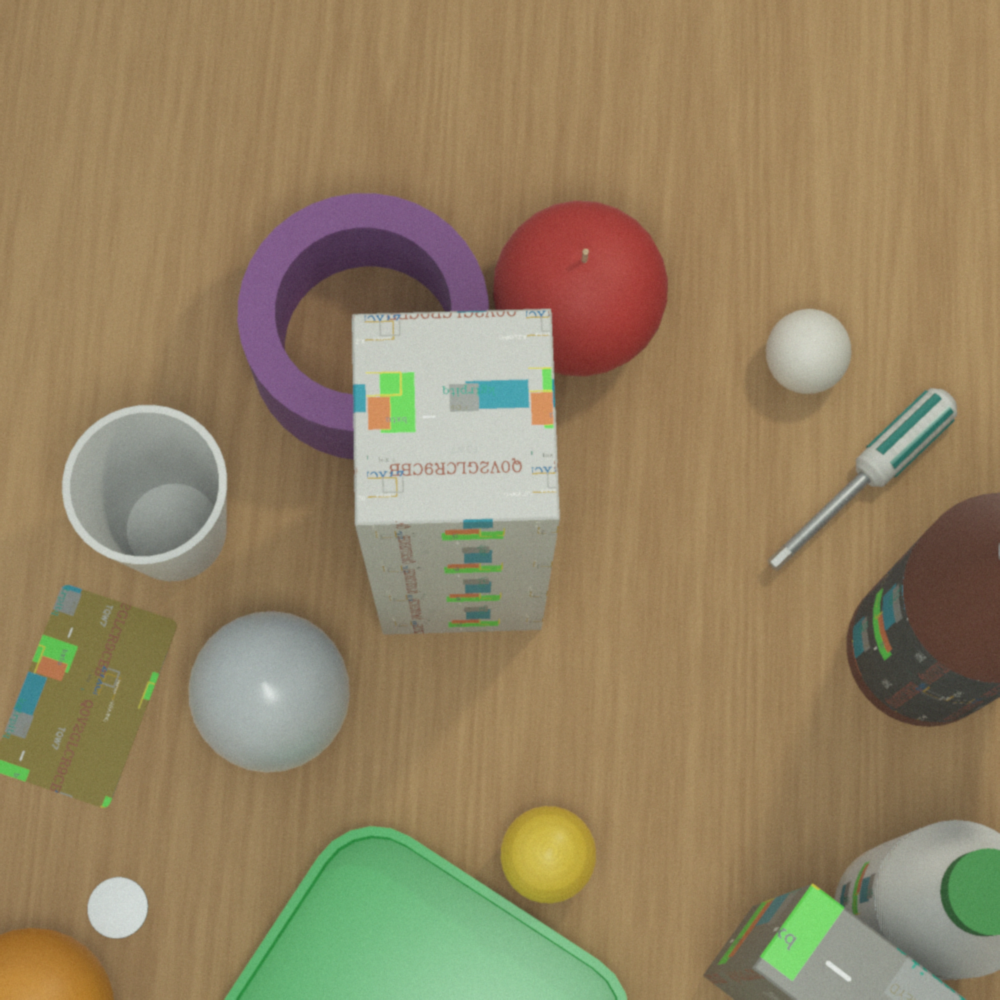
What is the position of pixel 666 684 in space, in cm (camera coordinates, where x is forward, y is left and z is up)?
(88.6, -7.2, -8.0)

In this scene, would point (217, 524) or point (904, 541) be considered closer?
point (217, 524)

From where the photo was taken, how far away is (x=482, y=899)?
860 mm

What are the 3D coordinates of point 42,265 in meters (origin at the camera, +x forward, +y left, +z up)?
(0.930, 0.209, 0.107)

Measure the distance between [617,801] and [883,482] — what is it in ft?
0.597

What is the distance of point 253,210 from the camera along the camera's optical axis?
3.075ft

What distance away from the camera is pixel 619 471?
909 millimetres

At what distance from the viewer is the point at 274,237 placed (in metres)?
0.883

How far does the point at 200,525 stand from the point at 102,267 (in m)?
0.131

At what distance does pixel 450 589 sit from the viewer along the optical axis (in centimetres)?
79.9

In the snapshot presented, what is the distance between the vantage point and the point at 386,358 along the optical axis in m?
0.702

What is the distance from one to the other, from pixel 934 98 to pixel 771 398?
0.168 metres

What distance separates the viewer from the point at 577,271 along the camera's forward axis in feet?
2.812

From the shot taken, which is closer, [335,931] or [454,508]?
[454,508]

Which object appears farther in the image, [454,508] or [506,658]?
[506,658]

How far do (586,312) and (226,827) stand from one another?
0.267 meters

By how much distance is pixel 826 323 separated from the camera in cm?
89.0

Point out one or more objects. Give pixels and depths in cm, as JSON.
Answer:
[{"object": "screwdriver", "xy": [881, 461], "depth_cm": 89.3}]
